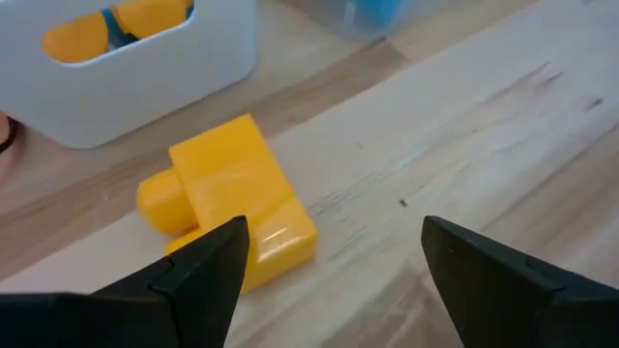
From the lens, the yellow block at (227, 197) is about 12 cm away.
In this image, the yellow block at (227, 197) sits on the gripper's left.
